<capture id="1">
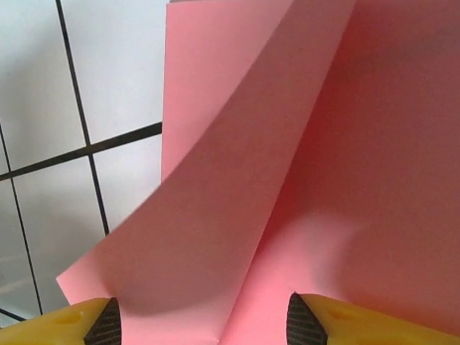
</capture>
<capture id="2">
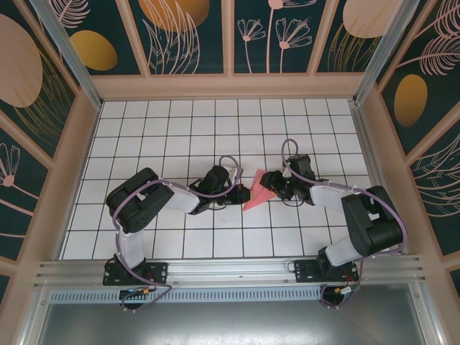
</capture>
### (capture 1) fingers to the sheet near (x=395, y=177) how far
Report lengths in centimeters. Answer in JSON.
{"answer_cm": 5.3}

